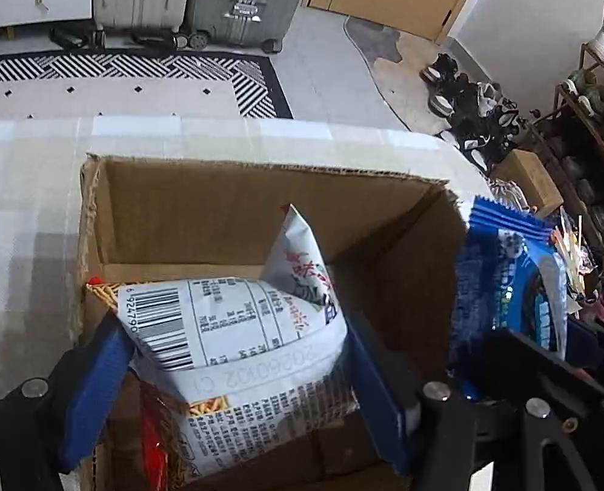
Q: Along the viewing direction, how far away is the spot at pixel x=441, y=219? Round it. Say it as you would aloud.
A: Twenty-three centimetres
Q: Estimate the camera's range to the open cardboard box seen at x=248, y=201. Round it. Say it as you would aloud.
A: Twenty-one centimetres
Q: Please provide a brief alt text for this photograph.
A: A robotic gripper handles a packaged item over an open cardboard box on a table with a checked cloth.
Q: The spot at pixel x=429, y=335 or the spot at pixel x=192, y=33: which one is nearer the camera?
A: The spot at pixel x=429, y=335
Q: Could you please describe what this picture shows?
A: The picture shows a gripper with blue-padded fingers holding a printed snack bag over an open cardboard box, with a blue packet to the right and suitcases and shoes on the floor in the background.
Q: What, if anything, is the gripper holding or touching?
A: The gripper is holding a mostly white snack bag printed with a barcode and text.
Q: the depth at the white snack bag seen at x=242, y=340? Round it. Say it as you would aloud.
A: Ten centimetres
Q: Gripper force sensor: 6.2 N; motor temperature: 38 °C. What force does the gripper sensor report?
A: 6.2 N
